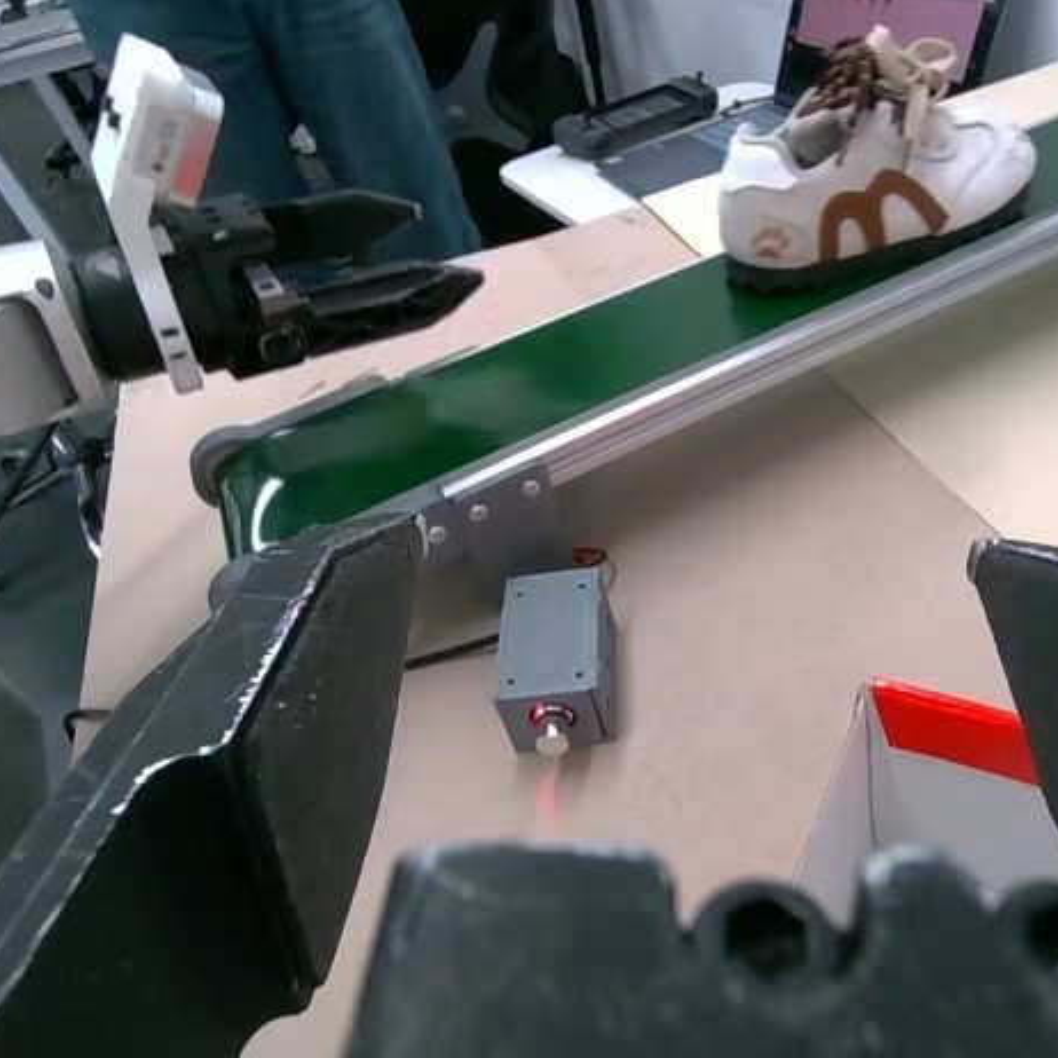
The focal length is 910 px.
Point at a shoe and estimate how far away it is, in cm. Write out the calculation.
Location: (878, 175)
Edges: (720, 212), (985, 110)
Apparent span = √((985 - 720)² + (212 - 110)²) = 284 px
Actual span ≈ 13.0 cm
Distance from the camera = focal length · actual span / apparent span = 910 · 13.0 / 284 = 41.7 cm
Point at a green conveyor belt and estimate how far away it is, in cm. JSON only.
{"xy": [317, 472], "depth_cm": 36.7}
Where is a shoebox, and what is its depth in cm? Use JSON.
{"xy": [933, 772], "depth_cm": 23.2}
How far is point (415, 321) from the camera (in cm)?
38.9
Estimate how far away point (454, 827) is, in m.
0.312
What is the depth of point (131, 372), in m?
0.346
